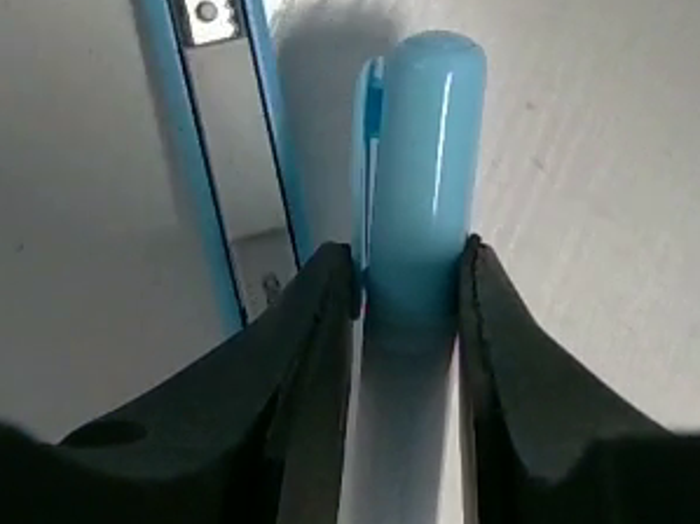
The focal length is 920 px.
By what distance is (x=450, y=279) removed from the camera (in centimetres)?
13.7

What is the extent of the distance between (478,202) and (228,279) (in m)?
0.049

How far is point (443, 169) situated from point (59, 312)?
7.0 centimetres

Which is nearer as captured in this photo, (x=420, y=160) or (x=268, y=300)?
(x=420, y=160)

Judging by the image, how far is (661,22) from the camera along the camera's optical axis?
17.3cm

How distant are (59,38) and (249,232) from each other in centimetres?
4.4

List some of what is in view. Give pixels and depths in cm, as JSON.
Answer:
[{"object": "light-blue cap", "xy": [424, 136], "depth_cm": 13.0}]

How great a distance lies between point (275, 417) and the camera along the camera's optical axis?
0.083 metres

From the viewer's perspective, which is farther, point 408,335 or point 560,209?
point 560,209

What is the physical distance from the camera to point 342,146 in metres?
0.162

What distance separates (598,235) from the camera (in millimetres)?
184

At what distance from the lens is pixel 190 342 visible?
0.166 metres

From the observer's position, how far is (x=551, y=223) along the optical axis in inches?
7.08

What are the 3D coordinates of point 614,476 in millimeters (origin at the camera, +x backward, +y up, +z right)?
(-33, -8, 10)

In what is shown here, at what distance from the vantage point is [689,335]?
0.656ft

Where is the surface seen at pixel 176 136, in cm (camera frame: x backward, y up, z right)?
(-15.3, 2.1, -2.8)

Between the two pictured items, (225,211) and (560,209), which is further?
(560,209)

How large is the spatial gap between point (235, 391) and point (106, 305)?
3.01 inches
